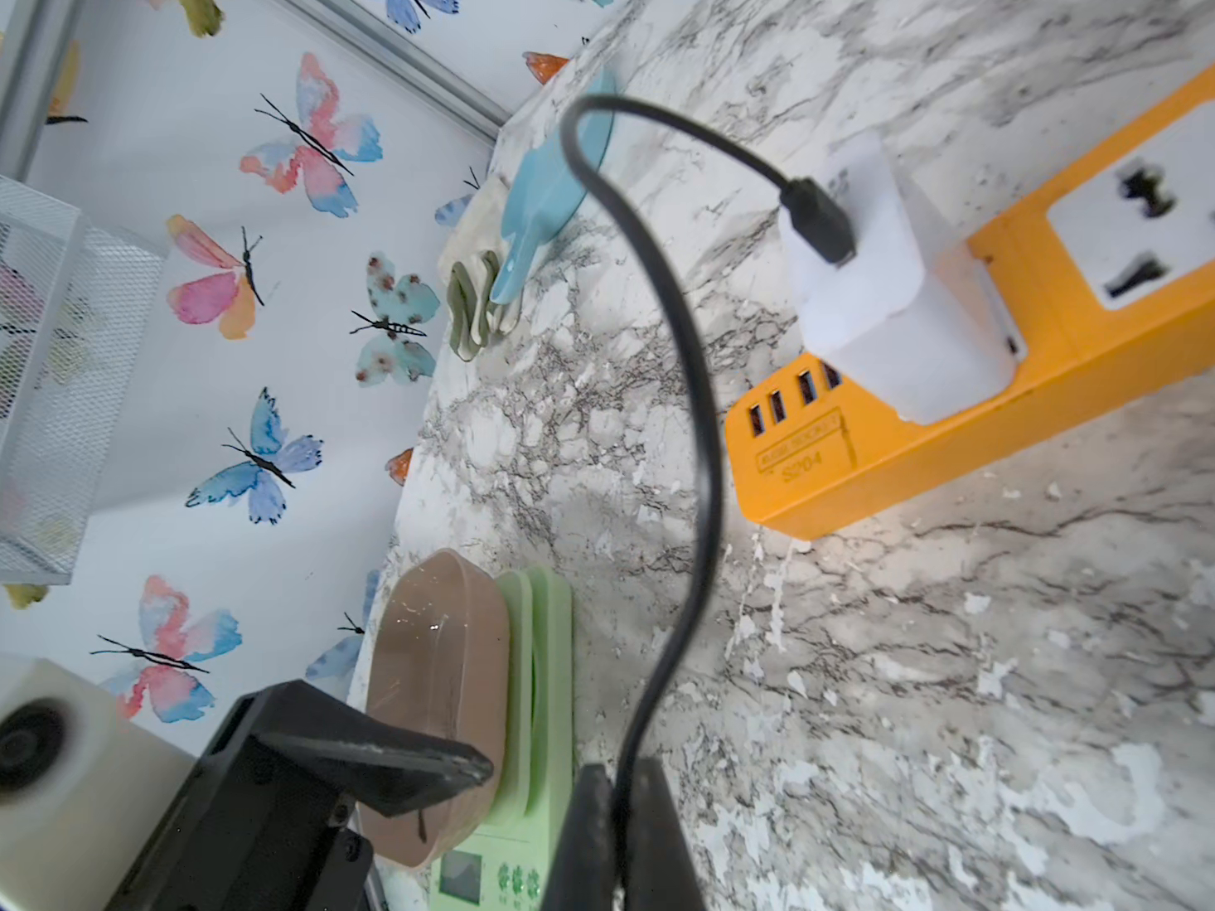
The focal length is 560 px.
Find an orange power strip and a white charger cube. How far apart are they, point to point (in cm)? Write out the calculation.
Orange power strip: pixel (829, 457), depth ≈ 17.7 cm
White charger cube: pixel (907, 320), depth ≈ 11.8 cm
Gap in the image plane ≈ 2.6 cm
Depth gap = 17.7 − 11.8 = 5.9 cm
Distance = √(gap in the image plane² + depth gap²) = √(2.6² + 5.9²) = 6.4 cm
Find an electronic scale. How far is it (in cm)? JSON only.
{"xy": [486, 879], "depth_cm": 29.0}
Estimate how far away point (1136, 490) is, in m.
0.14
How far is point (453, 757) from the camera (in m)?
0.16
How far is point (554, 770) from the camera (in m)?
0.27
